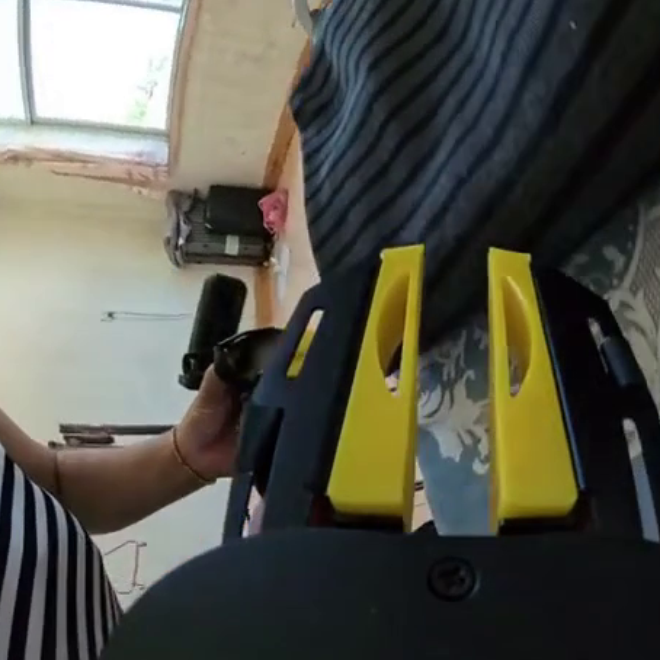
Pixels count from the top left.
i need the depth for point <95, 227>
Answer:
3.23m
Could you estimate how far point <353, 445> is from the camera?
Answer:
0.07m
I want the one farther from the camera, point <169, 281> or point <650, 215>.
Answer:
Point <169, 281>
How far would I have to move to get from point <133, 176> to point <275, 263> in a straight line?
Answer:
1.37m
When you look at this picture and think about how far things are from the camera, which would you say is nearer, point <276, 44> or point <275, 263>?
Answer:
Point <276, 44>
